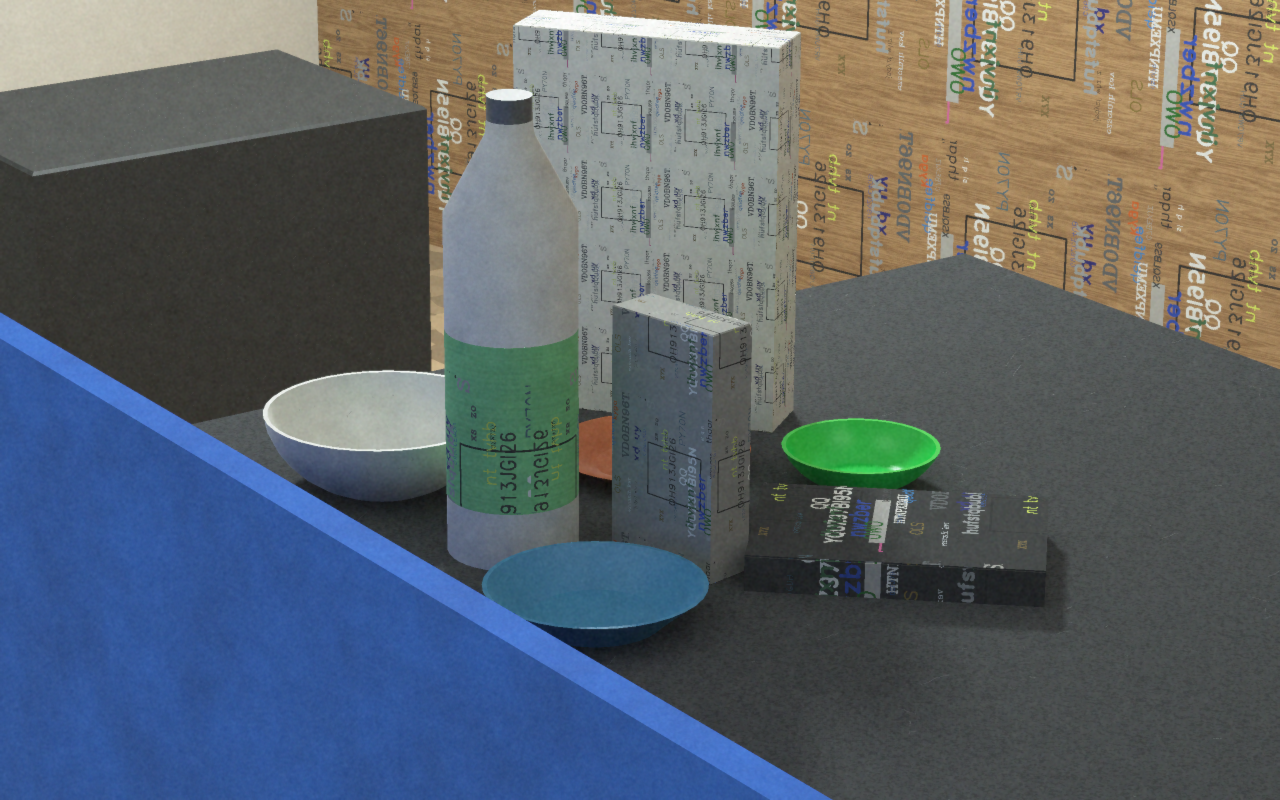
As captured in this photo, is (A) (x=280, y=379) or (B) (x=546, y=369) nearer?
(B) (x=546, y=369)

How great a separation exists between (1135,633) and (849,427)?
35.4cm

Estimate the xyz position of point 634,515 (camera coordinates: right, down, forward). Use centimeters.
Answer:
(-0.4, 7.6, 220.7)

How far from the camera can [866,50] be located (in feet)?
17.338

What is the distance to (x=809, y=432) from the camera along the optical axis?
93.64 inches

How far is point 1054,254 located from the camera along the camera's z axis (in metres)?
5.140

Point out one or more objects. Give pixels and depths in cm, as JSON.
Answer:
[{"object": "box", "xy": [674, 176], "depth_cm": 240.5}, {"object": "book", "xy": [898, 544], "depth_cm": 217.5}]

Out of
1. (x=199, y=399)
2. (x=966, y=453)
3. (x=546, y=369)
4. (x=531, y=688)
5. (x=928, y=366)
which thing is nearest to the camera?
(x=531, y=688)

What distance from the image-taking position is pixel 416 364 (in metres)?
4.356

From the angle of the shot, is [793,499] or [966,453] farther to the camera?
[966,453]

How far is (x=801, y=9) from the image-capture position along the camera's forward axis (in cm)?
535.2

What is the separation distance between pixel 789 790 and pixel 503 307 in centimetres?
85.4

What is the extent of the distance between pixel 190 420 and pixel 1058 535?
6.880 ft

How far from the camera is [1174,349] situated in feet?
8.624

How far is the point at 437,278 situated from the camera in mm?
5874

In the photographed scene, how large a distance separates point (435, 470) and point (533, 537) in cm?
11.7

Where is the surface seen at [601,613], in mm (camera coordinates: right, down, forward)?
(-24, 136, 2119)

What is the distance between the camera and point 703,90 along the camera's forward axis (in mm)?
2377
